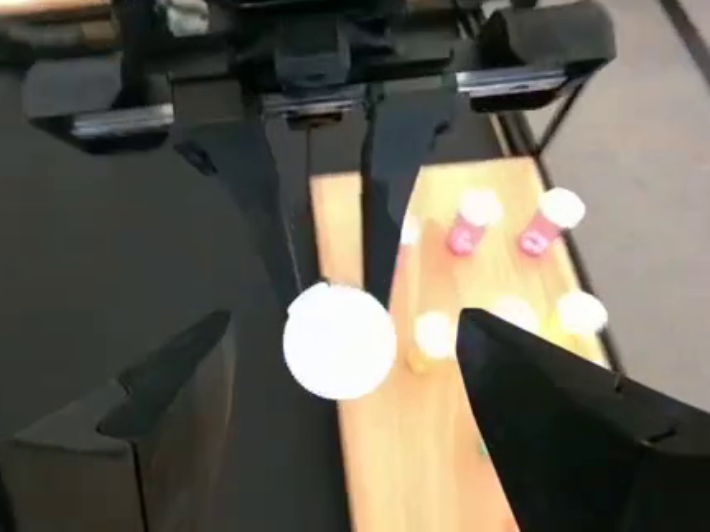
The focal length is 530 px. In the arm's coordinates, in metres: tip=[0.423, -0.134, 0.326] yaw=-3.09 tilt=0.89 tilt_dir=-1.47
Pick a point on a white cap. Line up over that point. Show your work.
White cap: at (341, 340)
Spot straight below the gripper: (340, 383)
Gap right in the image ~ 0.001 m
Gap up in the image ~ 0.010 m
Image right, in the arm's axes = (cos(yaw), sin(yaw)) = (cos(-3.09), sin(-3.09)) = (-0.999, -0.052)
Image up, in the arm's axes = (-sin(yaw), cos(yaw)) = (0.052, -0.999)
Move = gap right * image right + gap up * image up = 0.001 * (-0.999, -0.052) + 0.010 * (0.052, -0.999) = (0.000, -0.010) m
Goal = tip + move = (0.423, -0.134) + (0.000, -0.010) = (0.423, -0.144) m
Length of the move = sqrt(0.000**2 + (-0.010)**2) = 0.010 m
Lined up already (within 0.02 m)? 0.010 < 0.02, so yes
